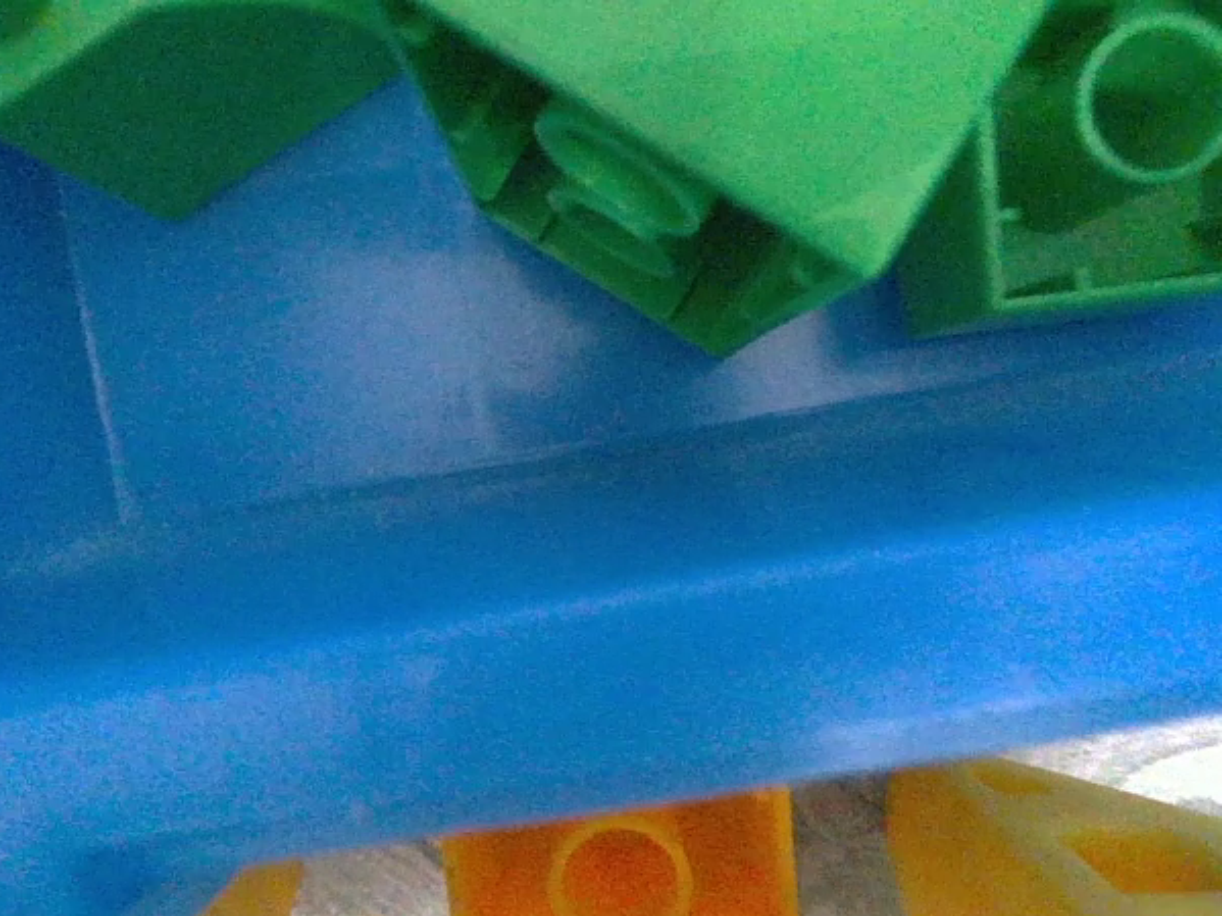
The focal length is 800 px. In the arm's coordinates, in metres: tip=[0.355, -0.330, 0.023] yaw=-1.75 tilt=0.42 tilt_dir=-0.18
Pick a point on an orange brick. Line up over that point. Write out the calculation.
Orange brick: at (621, 888)
Where the gripper would land: (590, 792)
Error right in the image ≈ 0.003 m
Error up in the image ≈ -0.003 m
Image right, in the arm's axes = (cos(yaw), sin(yaw)) = (cos(-1.75), sin(-1.75)) = (-0.178, -0.984)
Image up, in the arm's axes = (-sin(yaw), cos(yaw)) = (0.984, -0.178)
Move = error right * image right + error up * image up = 0.003 * (-0.178, -0.984) + (-0.003) * (0.984, -0.178) = (-0.003, -0.002) m
Goal = tip + move = (0.355, -0.330) + (-0.003, -0.002) = (0.352, -0.332) m
Length of the move = sqrt((-0.003)^2 + (-0.002)^2) = 0.004 m
Lined up to begin with (within 0.02 m)? 0.004 < 0.02, so yes
